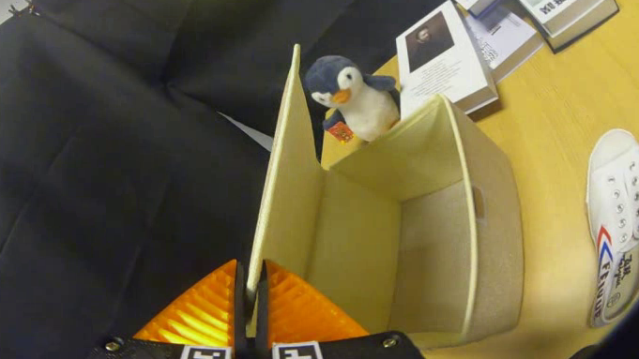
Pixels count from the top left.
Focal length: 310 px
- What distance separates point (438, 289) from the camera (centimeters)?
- 38.5 cm
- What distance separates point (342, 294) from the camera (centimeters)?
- 37.4 cm
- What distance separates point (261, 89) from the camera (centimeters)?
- 103.9 cm
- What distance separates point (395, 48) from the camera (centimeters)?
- 81.9 cm
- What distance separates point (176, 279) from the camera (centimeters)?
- 82.5 cm
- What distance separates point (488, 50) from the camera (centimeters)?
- 42.9 cm
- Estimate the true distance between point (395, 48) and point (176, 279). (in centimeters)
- 103.0 cm
